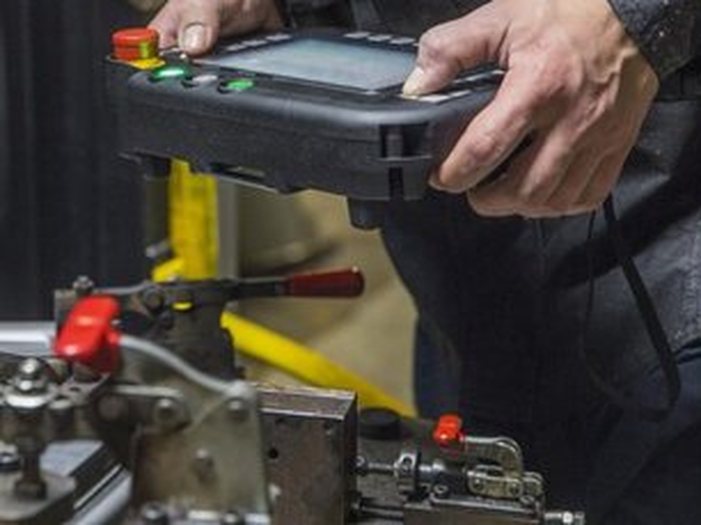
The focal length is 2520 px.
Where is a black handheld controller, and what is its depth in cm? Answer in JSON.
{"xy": [289, 113], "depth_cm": 159.6}
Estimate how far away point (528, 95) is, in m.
1.606
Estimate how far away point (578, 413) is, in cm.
189.2
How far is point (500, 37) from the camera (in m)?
1.643
